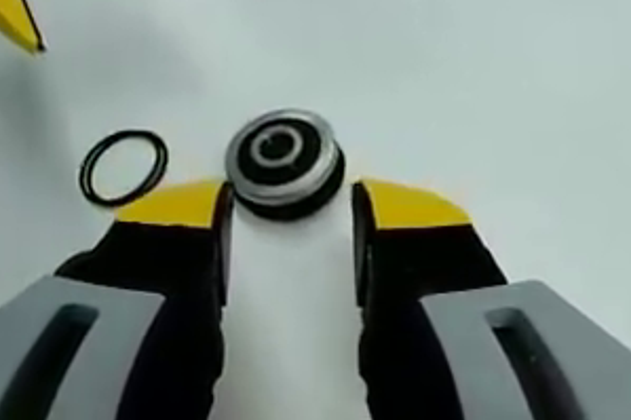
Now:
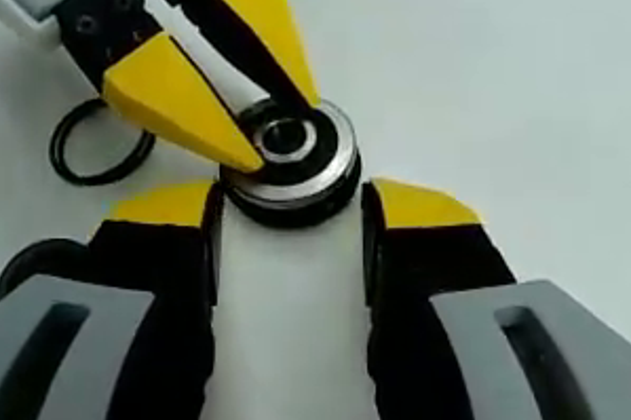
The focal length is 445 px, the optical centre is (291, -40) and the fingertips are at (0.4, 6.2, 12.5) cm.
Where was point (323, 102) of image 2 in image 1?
[309, 113]
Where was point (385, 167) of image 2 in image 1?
[373, 168]
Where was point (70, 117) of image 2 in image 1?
[96, 148]
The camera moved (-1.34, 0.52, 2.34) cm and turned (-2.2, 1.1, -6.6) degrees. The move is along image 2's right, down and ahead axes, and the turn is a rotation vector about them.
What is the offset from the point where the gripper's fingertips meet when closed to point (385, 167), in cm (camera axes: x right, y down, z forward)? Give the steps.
In image 1: (373, 168)
Lens distortion: too large to triangulate
Estimated depth ≈ 13.1 cm
Right of the camera ≈ 3.0 cm
Down from the camera ≈ 6.7 cm
Offset = (right, down, depth) - fingertips = (3.0, 6.7, 13.1) - (0.4, 6.2, 12.5) = (2.6, 0.5, 0.6) cm
Between the fingers? maybe
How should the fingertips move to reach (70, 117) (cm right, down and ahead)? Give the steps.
In image 1: (96, 148)
Lens distortion: too large to triangulate
Estimated depth ≈ 16.1 cm
Right of the camera ≈ -9.2 cm
Down from the camera ≈ 6.5 cm
Offset = (right, down, depth) - fingertips = (-9.2, 6.5, 16.1) - (0.4, 6.2, 12.5) = (-9.6, 0.3, 3.6) cm
Between the fingers? no
